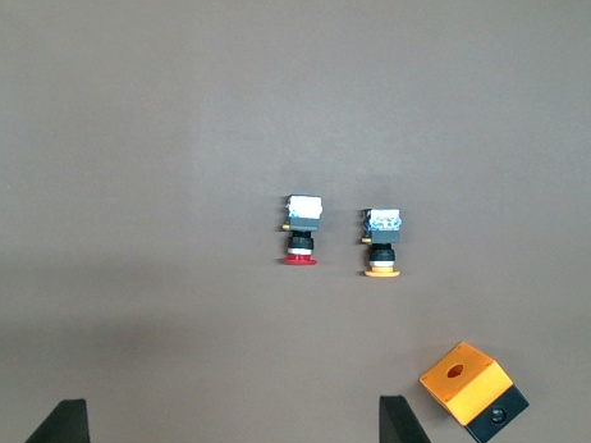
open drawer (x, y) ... open drawer not found
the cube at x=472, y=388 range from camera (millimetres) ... 532
